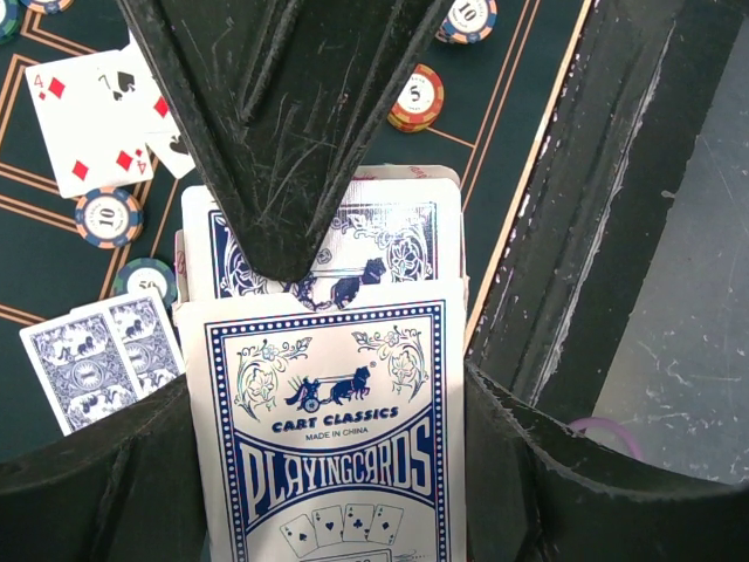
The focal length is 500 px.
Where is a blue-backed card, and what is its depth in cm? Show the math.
Location: (78, 357)
Opposite edges: (41, 383), (123, 348)
Span in pixels = √((123 − 41)² + (383 − 348)²) = 89 px
Real span ≈ 6.2 cm
Distance from the camera = focal length × real span ÷ span in pixels = 500 × 6.2 ÷ 89 = 34.8 cm
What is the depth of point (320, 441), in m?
0.116
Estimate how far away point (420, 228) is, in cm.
11.7
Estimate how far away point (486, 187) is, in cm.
36.9
